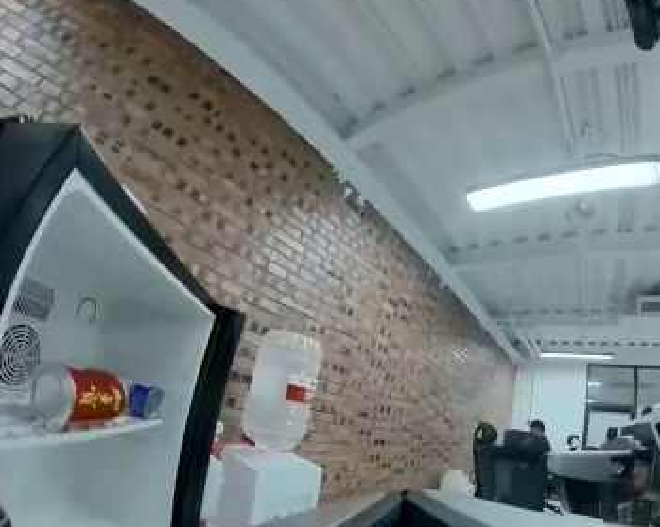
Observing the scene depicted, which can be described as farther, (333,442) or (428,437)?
(428,437)

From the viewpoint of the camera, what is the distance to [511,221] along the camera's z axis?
2375mm

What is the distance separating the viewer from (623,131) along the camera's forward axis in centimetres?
125.0

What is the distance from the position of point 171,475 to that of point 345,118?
89.38 inches

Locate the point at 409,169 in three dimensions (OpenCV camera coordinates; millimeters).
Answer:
(619, -796, 2335)

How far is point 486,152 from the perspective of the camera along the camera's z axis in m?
1.923

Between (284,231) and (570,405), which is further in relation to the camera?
(570,405)

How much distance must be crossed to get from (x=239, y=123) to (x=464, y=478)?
3.396 metres

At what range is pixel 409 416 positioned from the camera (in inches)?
81.93

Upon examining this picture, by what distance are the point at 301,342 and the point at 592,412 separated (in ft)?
17.641

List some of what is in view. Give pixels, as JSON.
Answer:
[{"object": "red can", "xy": [82, 399]}]

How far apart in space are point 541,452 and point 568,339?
3.721 m

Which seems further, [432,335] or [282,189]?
[432,335]

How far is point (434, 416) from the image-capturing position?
233.2 cm

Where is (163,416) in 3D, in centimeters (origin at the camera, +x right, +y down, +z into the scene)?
(-30.3, 24.3, 43.4)

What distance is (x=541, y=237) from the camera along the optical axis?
2.350 m

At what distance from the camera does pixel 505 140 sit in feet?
5.830

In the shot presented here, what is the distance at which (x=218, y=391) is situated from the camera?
0.484 metres
